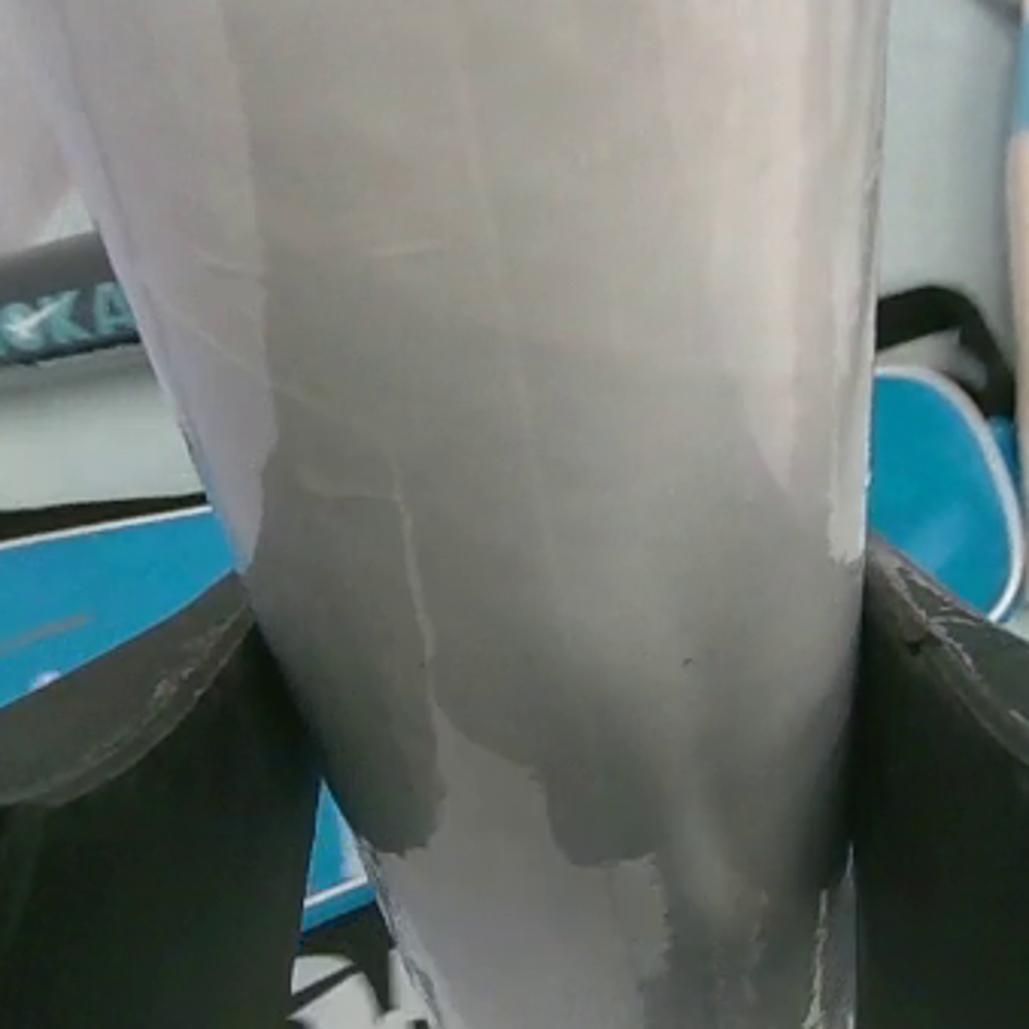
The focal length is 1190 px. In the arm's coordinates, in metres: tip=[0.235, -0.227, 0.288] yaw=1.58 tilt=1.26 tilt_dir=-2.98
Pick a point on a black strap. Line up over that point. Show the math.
Black strap: pixel (936, 311)
Going straight down, the gripper lands at: (590, 554)
Error right in the picture: about 0.005 m
Error up in the picture: about 0.140 m
Picture right, in the arm's axes = (cos(yaw), sin(yaw)) = (cos(1.58), sin(1.58)) = (-0.009, 1.000)
Picture up, in the arm's axes = (-sin(yaw), cos(yaw)) = (-1.000, -0.009)
Move = error right * picture right + error up * picture up = 0.005 * (-0.009, 1.000) + 0.140 * (-1.000, -0.009) = (-0.140, 0.004) m
New position = tip + move = (0.235, -0.227) + (-0.140, 0.004) = (0.095, -0.223) m
Distance to move = sqrt((-0.140)^2 + 0.004^2) = 0.140 m
Lined up already (within 0.02 m)? 0.140 >= 0.02, so no
